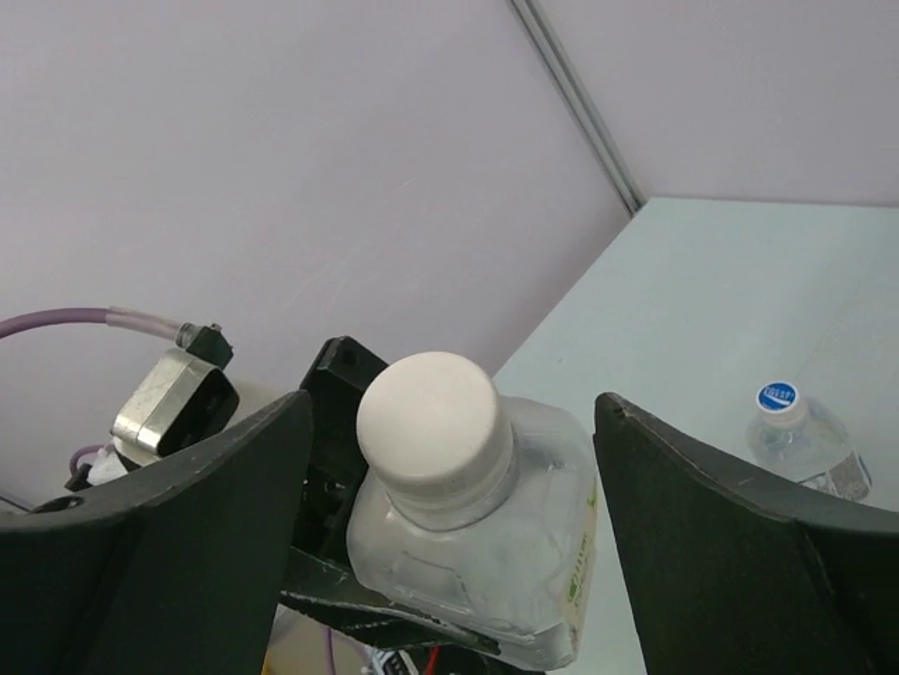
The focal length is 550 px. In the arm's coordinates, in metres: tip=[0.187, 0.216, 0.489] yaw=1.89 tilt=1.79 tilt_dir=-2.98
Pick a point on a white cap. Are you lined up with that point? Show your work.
White cap: at (431, 422)
Spot straight below the gripper: (451, 402)
Offset right in the image ≈ -0.004 m
Offset up in the image ≈ -0.008 m
Image right, in the arm's axes = (cos(yaw), sin(yaw)) = (cos(1.89), sin(1.89)) = (-0.314, 0.949)
Image up, in the arm's axes = (-sin(yaw), cos(yaw)) = (-0.949, -0.314)
Move = offset right × image right + offset up × image up = -0.004 × (-0.314, 0.949) + (-0.008) × (-0.949, -0.314) = (0.009, -0.001) m
New position = tip + move = (0.187, 0.216) + (0.009, -0.001) = (0.196, 0.215) m
Length of the move = √(0.009² + (-0.001)²) = 0.009 m
Lined up (within 0.02 m)? 0.009 < 0.02, so yes
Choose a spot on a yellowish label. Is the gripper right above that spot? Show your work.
Yellowish label: at (576, 598)
Spot straight below the gripper: (451, 402)
Offset right in the image ≈ -0.010 m (as if seen from straight overhead; perspective puts the point's pixel right of the landing spot)
Offset up in the image ≈ -0.012 m
Image right, in the arm's axes = (cos(yaw), sin(yaw)) = (cos(1.89), sin(1.89)) = (-0.314, 0.949)
Image up, in the arm's axes = (-sin(yaw), cos(yaw)) = (-0.949, -0.314)
Move = offset right × image right + offset up × image up = -0.010 × (-0.314, 0.949) + (-0.012) × (-0.949, -0.314) = (0.015, -0.006) m
New position = tip + move = (0.187, 0.216) + (0.015, -0.006) = (0.202, 0.210) m
Length of the move = √(0.015² + (-0.006)²) = 0.016 m
Lined up (within 0.02 m)? 0.016 < 0.02, so yes
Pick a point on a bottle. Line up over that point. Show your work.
Bottle: at (472, 528)
Spot straight below the gripper: (451, 402)
Offset right in the image ≈ -0.016 m (as if seen from straight overhead; perspective puts the point's pixel right of the landing spot)
Offset up in the image ≈ -0.013 m
Image right, in the arm's axes = (cos(yaw), sin(yaw)) = (cos(1.89), sin(1.89)) = (-0.314, 0.949)
Image up, in the arm's axes = (-sin(yaw), cos(yaw)) = (-0.949, -0.314)
Move = offset right × image right + offset up × image up = -0.016 × (-0.314, 0.949) + (-0.013) × (-0.949, -0.314) = (0.017, -0.011) m
New position = tip + move = (0.187, 0.216) + (0.017, -0.011) = (0.204, 0.205) m
Length of the move = √(0.017² + (-0.011)²) = 0.02025 m
Lined up before moving (within 0.02 m)? 0.02025 ≥ 0.02, so no
